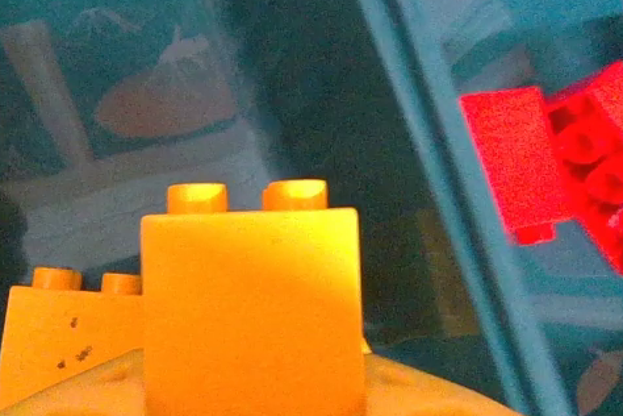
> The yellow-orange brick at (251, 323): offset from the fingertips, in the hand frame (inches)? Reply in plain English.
The three-part move needed to put the fingertips on the yellow-orange brick at (251, 323) is 0.0 inches to the right, 0.9 inches up and 0.4 inches back.
